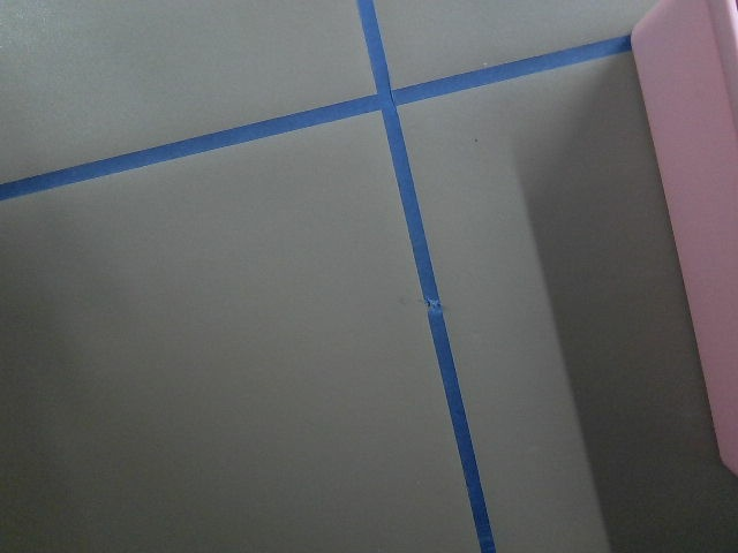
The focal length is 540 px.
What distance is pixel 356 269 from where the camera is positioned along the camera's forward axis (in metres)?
0.35

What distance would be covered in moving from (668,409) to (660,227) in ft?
0.40

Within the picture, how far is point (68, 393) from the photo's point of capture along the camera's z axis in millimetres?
359

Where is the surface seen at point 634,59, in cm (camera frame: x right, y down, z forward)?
(16.6, -13.8, 33.6)

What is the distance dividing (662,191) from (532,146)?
0.295 feet

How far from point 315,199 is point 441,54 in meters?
0.12

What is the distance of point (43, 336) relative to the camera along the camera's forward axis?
35.5 cm

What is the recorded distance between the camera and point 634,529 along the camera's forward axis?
1.204ft

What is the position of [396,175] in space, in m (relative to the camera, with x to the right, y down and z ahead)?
(0.017, -0.067, 0.346)

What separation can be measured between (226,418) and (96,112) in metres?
0.22

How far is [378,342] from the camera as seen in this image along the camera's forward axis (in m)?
0.36

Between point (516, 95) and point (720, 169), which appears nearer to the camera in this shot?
point (720, 169)

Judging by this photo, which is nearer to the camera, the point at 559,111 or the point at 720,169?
the point at 720,169

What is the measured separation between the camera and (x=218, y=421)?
1.183 ft

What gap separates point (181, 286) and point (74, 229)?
7.8 centimetres

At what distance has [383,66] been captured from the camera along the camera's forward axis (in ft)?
1.11

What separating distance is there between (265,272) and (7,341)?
0.18m

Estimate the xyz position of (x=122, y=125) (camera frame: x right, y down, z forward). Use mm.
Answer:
(-158, -99, 343)

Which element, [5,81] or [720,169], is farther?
[5,81]

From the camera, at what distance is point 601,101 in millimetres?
342

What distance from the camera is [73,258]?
35.1cm
